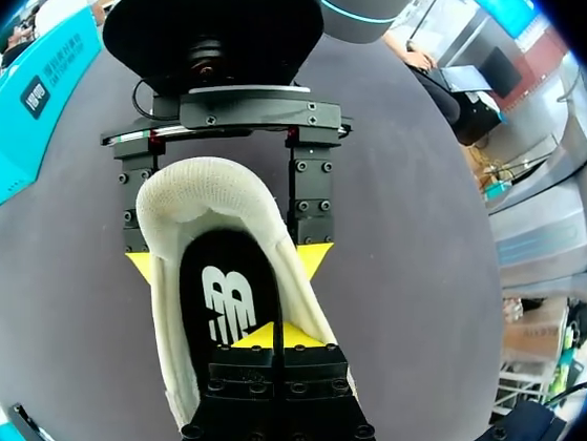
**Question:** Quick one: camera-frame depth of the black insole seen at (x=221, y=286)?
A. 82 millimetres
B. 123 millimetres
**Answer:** B. 123 millimetres

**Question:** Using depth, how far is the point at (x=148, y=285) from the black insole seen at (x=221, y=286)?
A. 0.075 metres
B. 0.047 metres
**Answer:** A. 0.075 metres

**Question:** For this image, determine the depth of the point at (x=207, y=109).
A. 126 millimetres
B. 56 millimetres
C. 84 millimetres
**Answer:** C. 84 millimetres

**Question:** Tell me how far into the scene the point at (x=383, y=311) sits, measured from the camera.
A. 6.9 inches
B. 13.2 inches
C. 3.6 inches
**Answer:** A. 6.9 inches

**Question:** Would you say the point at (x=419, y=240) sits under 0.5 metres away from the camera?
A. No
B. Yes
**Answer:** B. Yes

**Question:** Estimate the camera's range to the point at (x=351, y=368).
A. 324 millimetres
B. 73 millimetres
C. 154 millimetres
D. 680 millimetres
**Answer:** C. 154 millimetres

